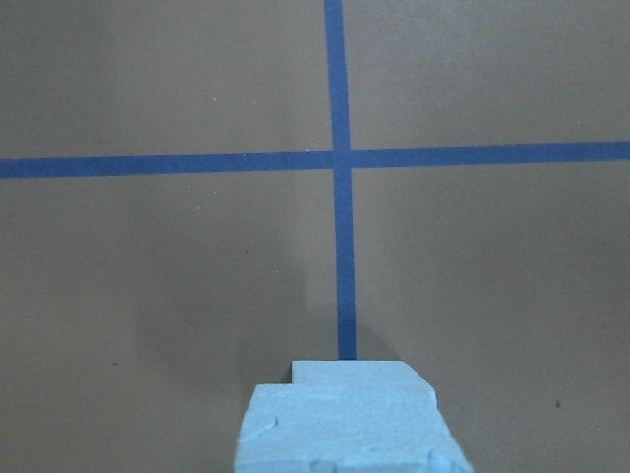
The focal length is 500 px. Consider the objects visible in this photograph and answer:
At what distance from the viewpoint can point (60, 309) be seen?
0.840ft

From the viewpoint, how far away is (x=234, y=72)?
0.265 m

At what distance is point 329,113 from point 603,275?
173mm

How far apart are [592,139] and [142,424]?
28.6 cm

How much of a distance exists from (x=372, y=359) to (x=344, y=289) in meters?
0.040

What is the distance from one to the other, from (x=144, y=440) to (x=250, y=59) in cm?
20.9

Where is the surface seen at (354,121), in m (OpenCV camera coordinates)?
(0.021, -0.062, 0.268)

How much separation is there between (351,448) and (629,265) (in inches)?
8.70

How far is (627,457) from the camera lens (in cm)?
27.1

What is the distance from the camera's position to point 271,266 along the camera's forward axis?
0.863 ft

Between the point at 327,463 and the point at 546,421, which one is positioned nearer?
the point at 327,463

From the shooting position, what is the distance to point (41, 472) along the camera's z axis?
253mm

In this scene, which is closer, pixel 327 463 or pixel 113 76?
pixel 327 463

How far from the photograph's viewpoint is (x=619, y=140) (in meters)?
0.277

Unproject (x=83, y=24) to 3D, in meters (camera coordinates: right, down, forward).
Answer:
(-0.123, -0.113, 0.262)

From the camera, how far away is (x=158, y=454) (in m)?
0.256

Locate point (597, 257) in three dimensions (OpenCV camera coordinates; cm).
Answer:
(15.4, 1.1, 27.4)

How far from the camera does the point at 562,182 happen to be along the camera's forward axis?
0.274 meters

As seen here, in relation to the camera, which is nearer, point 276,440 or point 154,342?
point 276,440

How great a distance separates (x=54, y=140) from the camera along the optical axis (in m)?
0.259

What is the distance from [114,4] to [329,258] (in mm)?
177
